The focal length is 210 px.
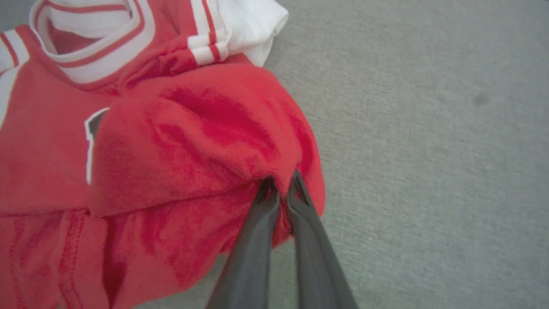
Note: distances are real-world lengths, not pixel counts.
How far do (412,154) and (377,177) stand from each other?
2.9 cm

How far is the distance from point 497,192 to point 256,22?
0.595ft

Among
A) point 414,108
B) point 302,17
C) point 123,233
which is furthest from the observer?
point 302,17

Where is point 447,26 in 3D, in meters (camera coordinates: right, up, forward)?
(0.147, 0.108, 0.173)

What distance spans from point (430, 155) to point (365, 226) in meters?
0.06

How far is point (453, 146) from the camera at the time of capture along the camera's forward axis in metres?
0.13

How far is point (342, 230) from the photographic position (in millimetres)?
118

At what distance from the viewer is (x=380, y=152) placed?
0.13 metres

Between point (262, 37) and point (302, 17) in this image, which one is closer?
point (262, 37)

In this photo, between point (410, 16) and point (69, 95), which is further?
point (410, 16)

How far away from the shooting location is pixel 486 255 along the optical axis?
0.375 feet

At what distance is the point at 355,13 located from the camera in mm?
176

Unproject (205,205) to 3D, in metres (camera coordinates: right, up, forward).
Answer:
(-0.035, -0.027, 0.108)

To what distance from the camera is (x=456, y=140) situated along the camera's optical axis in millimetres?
134

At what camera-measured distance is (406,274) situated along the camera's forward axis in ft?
0.37

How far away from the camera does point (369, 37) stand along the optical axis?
0.16 meters

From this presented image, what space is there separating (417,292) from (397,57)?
15.5 cm

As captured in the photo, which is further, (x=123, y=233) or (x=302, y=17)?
(x=302, y=17)

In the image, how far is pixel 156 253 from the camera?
0.11 metres

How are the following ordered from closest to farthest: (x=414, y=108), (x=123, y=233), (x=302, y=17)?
(x=123, y=233)
(x=414, y=108)
(x=302, y=17)

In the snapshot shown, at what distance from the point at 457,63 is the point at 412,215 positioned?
127 mm

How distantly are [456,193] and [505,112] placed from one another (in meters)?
0.08

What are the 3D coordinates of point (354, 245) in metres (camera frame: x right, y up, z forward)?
(0.044, -0.051, 0.116)
